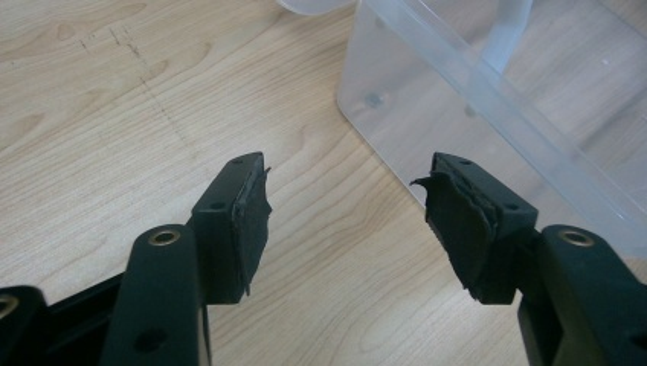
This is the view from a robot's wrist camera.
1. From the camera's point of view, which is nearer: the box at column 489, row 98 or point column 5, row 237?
the box at column 489, row 98
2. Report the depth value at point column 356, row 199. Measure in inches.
8.3 inches
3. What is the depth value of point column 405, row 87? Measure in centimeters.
16.6 centimeters
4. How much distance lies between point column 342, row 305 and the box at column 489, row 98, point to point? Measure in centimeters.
12.8 centimeters
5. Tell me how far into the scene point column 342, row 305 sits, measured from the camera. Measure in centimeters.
18.5 centimeters
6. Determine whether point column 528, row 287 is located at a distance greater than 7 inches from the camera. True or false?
false
